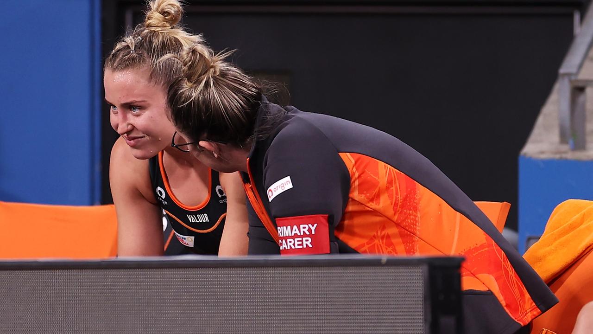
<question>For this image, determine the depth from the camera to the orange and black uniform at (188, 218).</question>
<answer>roughly 8.6 feet</answer>
